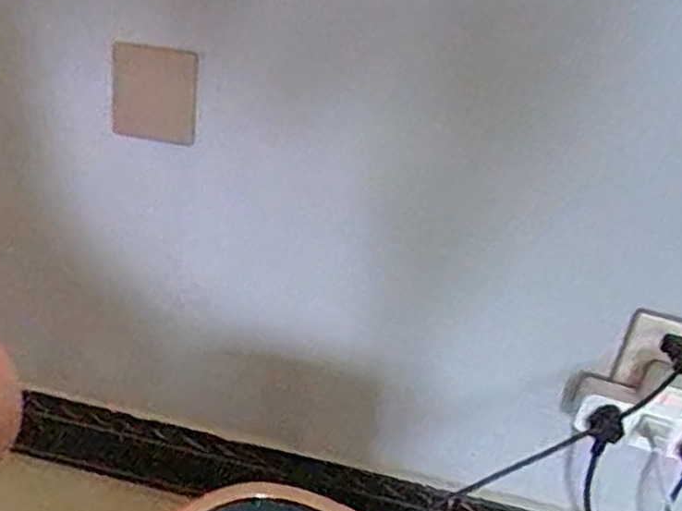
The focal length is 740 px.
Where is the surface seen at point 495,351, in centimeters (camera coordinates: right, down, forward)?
(14.1, 8.8, 68.7)

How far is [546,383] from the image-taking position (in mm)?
703

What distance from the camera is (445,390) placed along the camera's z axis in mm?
717

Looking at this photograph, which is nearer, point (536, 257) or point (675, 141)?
point (675, 141)

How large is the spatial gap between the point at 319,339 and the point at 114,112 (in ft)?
0.964

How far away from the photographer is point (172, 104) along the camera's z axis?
659 mm

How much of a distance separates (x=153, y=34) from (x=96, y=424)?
1.389 feet

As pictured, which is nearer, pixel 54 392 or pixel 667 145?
pixel 667 145

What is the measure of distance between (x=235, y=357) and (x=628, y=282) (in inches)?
14.91

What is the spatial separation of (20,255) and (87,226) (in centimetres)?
8.5

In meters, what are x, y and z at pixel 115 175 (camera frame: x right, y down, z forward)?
(-0.224, -0.080, 0.720)

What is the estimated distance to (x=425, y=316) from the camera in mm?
677

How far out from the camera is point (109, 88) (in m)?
0.675

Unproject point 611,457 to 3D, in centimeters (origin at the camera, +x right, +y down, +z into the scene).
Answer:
(24.5, 18.4, 68.5)

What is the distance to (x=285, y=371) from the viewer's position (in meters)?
0.744

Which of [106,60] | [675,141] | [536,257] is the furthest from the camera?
[106,60]

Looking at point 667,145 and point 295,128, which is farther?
point 295,128

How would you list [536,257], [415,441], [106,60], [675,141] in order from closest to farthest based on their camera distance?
[675,141] < [536,257] < [106,60] < [415,441]

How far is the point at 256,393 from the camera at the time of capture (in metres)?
0.756

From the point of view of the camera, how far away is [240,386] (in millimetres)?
759

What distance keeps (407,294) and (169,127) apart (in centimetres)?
26.5

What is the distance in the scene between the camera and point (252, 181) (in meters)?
0.667

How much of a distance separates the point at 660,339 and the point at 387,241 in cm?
25.6
